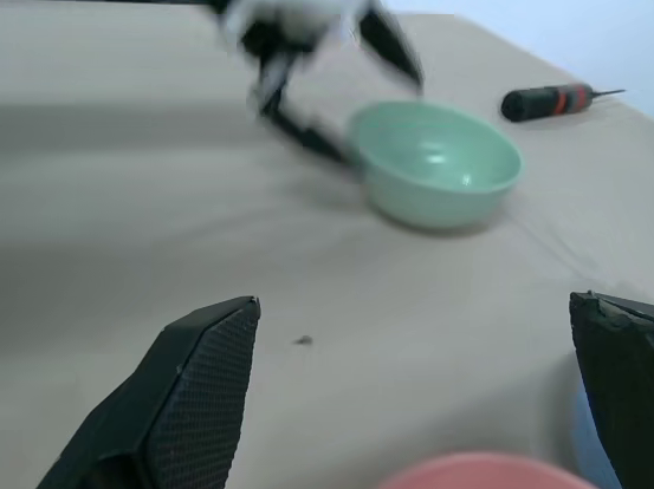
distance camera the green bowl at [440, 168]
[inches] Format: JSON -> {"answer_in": 15.7}
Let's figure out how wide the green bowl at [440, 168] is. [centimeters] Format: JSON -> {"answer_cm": 11.6}
